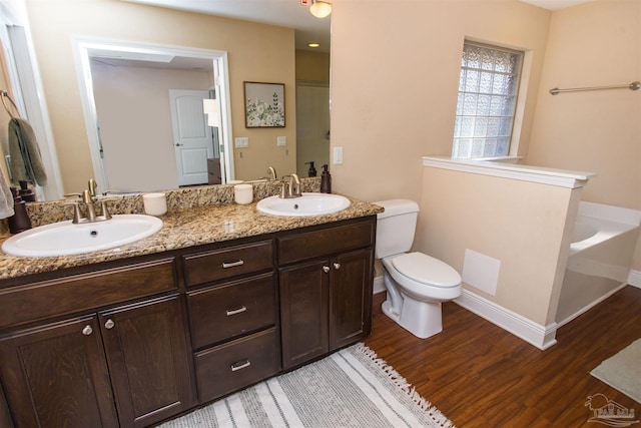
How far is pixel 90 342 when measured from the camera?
4.00 ft

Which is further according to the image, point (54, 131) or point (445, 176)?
point (445, 176)

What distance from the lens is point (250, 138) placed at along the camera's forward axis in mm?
1955

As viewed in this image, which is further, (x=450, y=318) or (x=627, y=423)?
(x=450, y=318)

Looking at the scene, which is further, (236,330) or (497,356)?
(497,356)

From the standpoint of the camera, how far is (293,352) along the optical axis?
1.74m

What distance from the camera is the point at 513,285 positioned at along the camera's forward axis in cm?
212

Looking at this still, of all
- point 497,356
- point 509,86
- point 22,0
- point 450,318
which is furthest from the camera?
point 509,86

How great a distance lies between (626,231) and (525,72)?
5.16ft

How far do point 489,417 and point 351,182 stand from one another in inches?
59.0

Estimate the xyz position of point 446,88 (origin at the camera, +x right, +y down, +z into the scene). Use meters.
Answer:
(0.95, -0.95, 2.49)

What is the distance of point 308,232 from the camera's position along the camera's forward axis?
1.60m

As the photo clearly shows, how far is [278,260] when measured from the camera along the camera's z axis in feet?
5.08

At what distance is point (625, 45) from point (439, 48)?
5.05ft

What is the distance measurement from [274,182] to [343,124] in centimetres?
59

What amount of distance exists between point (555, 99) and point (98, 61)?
11.5ft

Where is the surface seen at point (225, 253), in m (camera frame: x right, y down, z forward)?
(-0.40, 0.17, 1.40)

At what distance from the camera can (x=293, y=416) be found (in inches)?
60.4

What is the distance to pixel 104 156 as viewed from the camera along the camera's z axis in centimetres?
158

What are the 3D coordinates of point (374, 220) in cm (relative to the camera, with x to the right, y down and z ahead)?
(30, 3, 182)

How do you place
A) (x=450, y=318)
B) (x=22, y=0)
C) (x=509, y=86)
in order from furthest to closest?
(x=509, y=86) > (x=450, y=318) > (x=22, y=0)

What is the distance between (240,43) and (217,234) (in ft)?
3.58

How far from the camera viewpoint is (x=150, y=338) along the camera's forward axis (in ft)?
4.36
